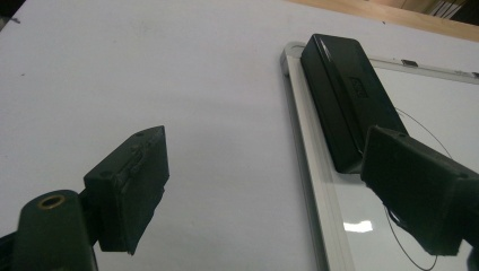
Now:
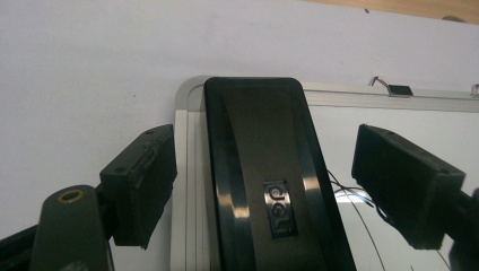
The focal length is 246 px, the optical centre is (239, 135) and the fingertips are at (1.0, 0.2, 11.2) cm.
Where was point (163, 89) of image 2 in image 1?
[270, 49]
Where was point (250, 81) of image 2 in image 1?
[334, 38]
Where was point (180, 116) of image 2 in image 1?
[289, 59]
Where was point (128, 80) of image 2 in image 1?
[250, 42]
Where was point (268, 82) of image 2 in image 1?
[343, 40]
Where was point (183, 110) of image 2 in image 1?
[290, 56]
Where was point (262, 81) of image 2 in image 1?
[340, 39]
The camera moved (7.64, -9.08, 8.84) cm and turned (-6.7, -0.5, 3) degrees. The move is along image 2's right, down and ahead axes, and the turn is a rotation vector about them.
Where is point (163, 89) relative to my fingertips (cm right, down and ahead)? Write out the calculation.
Match in image 1: (270, 49)
Lens distortion: small
With the camera's turn undone = (270, 49) rotated by (6.7, 0.5, -3) degrees = (268, 13)
Parallax in x = 268 - 163 = 105 px
Pixels from centre = 268 - 239 = 29 px
Depth = (focal length · move right - pixels from centre · move ahead) / parallax = (246 · 7.64 - 29 · 8.84) / 105 = (1879.44 - 256.36) / 105 = 1623.08 / 105 = 15.5 cm
Right of the camera = (x - centre x) · depth / focal length = (163 - 239) · 15.5 / 246 = -4.8 cm
Down from the camera = (y - centre y) · depth / focal length = (89 - 135) · 15.5 / 246 = -2.9 cm
From the fingertips = (right, down, depth) - fingertips = (-4.8, -2.9, 15.5) - (1.0, 0.2, 11.2) = (-5.8, -3.1, 4.3) cm
Between the fingers? no
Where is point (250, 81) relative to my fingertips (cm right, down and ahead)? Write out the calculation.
Match in image 1: (334, 38)
Lens distortion: small
With the camera's turn undone = (334, 38) rotated by (6.7, 0.5, -3) degrees = (336, -3)
Parallax in x = 336 - 250 = 86 px
Pixels from centre = 336 - 239 = 97 px
Depth = (focal length · move right - pixels from centre · move ahead) / parallax = (246 · 7.64 - 97 · 8.84) / 86 = (1879.44 - 857.48) / 86 = 1021.96 / 86 = 11.9 cm
Right of the camera = (x - centre x) · depth / focal length = (250 - 239) · 11.9 / 246 = 0.5 cm
Down from the camera = (y - centre y) · depth / focal length = (81 - 135) · 11.9 / 246 = -2.6 cm
From the fingertips = (right, down, depth) - fingertips = (0.5, -2.6, 11.9) - (1.0, 0.2, 11.2) = (-0.5, -2.8, 0.7) cm
Between the fingers? no
